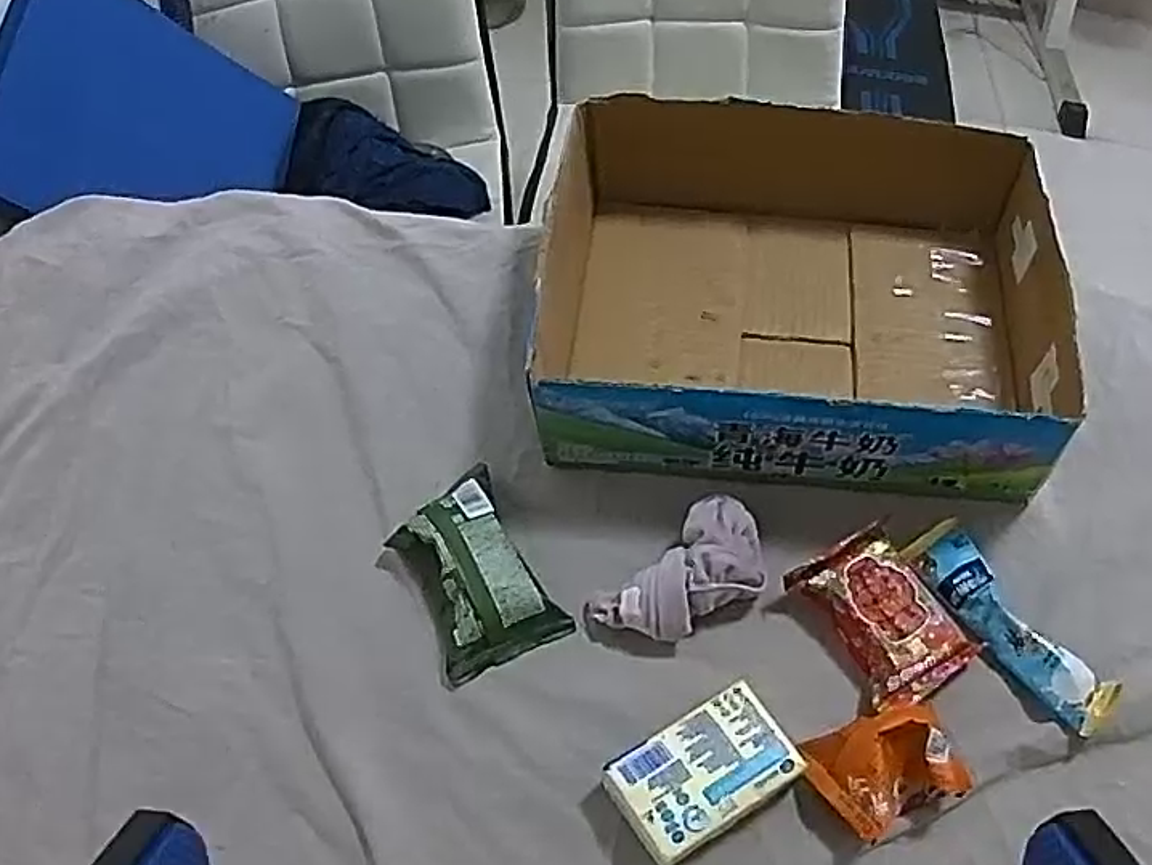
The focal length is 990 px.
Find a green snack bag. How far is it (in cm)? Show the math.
Pixel: (494, 613)
Endpoints: (438, 496), (512, 656)
Apparent size = sqrt((512 - 438)^2 + (656 - 496)^2) = 176 px
Actual size ≈ 10.2 cm
Depth = focal length * actual size / apparent size = 990 * 10.2 / 176 = 57.4 cm
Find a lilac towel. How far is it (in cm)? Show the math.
Pixel: (717, 570)
Endpoints: (636, 632), (755, 524)
Apparent size = sqrt((755 - 636)^2 + (632 - 524)^2) = 161 px
Actual size ≈ 9.1 cm
Depth = focal length * actual size / apparent size = 990 * 9.1 / 161 = 56.0 cm
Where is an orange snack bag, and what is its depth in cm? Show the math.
Pixel: (896, 758)
Endpoints: (826, 800), (945, 733)
Apparent size = sqrt((945 - 826)^2 + (800 - 733)^2) = 137 px
Actual size ≈ 7.1 cm
Depth = focal length * actual size / apparent size = 990 * 7.1 / 137 = 51.3 cm
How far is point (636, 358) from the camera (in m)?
0.651
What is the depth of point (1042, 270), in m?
0.589
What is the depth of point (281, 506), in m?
0.605
